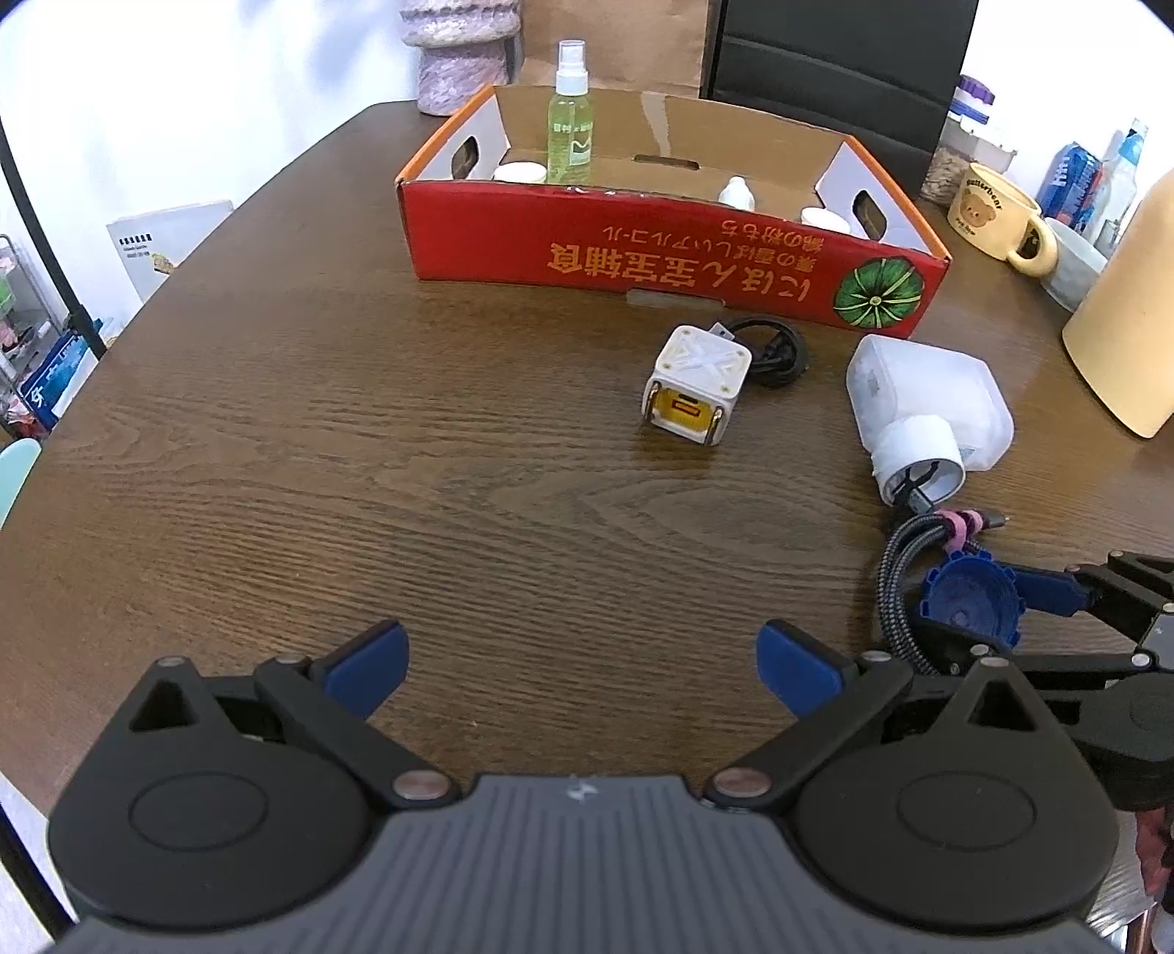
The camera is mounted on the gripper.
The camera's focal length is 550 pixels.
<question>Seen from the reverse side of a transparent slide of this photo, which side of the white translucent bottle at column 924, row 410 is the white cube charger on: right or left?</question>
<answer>Right</answer>
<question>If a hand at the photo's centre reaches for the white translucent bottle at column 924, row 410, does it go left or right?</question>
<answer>Right</answer>
